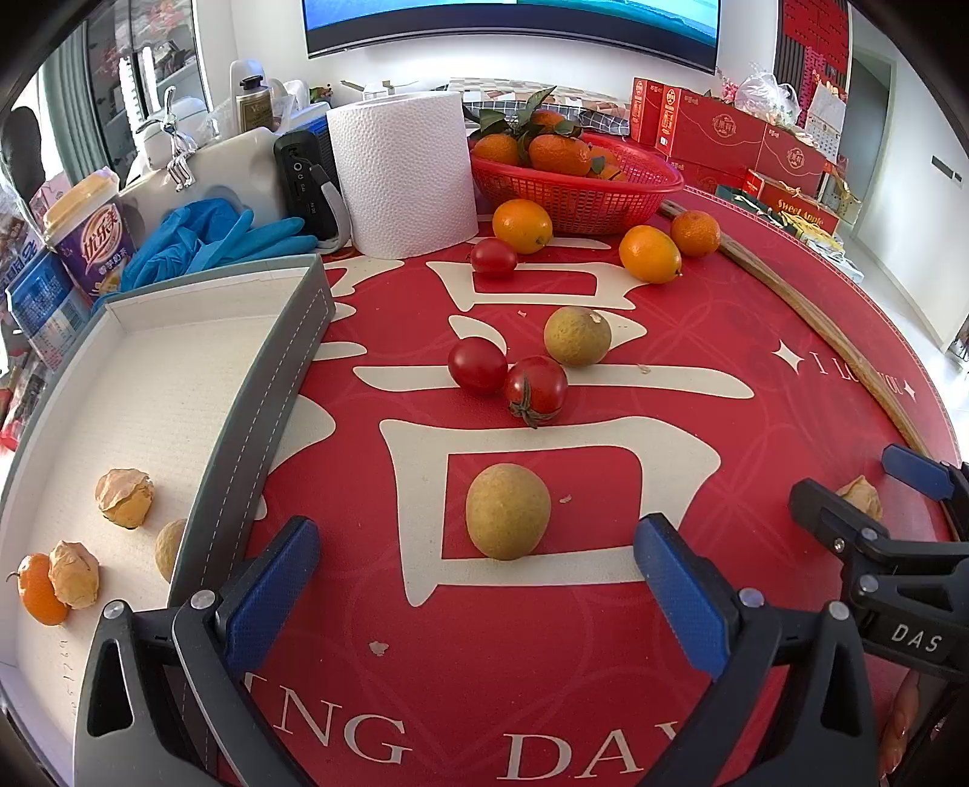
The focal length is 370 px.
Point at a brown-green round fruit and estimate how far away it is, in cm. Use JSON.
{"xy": [509, 503], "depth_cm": 9.6}
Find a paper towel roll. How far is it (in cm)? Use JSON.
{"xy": [401, 157], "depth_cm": 16.0}
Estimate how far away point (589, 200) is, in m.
0.186
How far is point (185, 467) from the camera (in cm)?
12.6
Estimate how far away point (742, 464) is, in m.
0.123
